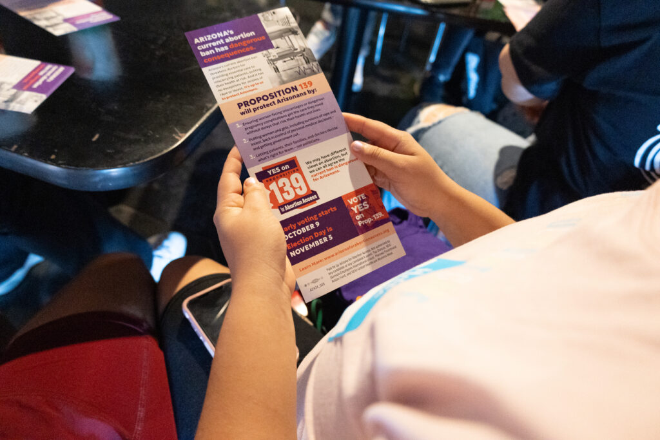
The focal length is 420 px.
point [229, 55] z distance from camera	15 inches
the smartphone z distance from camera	18 inches
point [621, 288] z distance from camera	9 inches
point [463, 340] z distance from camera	10 inches
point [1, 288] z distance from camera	26 inches
